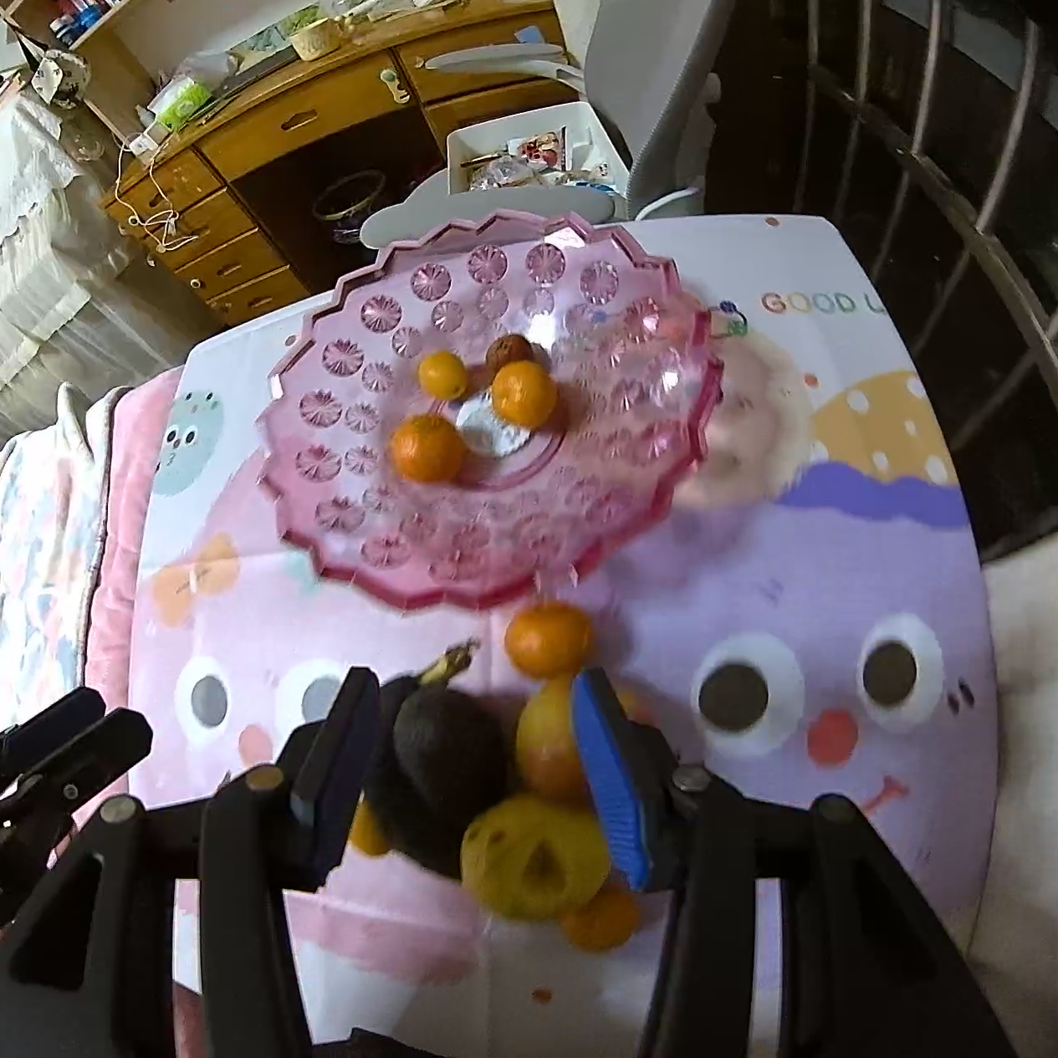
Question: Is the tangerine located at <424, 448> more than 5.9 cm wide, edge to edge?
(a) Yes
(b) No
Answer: (b) No

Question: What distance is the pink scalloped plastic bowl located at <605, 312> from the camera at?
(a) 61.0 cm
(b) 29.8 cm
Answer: (b) 29.8 cm

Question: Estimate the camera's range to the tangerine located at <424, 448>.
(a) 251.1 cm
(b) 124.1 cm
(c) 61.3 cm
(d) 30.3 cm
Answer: (d) 30.3 cm

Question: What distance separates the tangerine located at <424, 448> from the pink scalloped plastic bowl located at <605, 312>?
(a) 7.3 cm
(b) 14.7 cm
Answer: (b) 14.7 cm

